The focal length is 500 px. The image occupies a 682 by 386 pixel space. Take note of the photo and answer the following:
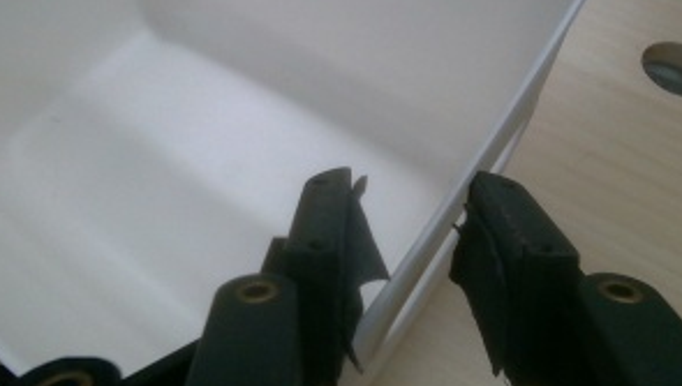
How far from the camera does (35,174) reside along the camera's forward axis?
0.277 metres

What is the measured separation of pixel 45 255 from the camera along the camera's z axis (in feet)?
0.814

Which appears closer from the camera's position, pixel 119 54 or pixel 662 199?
pixel 662 199

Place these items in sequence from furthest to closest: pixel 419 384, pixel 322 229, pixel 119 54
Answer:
pixel 119 54
pixel 419 384
pixel 322 229

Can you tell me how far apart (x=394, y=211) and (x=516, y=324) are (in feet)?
0.604

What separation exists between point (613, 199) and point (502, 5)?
0.128m

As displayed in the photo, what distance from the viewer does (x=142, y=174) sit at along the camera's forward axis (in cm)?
27.6

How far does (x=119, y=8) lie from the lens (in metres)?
0.308

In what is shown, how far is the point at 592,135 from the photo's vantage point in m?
0.286

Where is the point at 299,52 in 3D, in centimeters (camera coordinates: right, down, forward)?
(-2.4, -8.1, 28.7)

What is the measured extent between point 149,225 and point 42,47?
12.2cm

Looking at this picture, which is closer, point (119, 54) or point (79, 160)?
point (79, 160)

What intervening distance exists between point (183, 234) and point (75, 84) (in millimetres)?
126

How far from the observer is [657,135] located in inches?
11.21

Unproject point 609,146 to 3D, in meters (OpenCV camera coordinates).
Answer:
(0.155, -0.027, 0.281)

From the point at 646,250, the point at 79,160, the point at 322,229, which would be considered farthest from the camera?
the point at 79,160

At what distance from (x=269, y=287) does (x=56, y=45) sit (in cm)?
28.3

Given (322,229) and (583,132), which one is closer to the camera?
(322,229)

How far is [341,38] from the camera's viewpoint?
0.268 m

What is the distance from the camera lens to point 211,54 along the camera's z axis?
0.313 meters

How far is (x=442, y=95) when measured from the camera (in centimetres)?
25.1

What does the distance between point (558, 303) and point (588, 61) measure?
0.961 ft

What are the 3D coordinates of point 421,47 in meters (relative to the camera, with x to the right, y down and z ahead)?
(0.040, -0.071, 0.243)
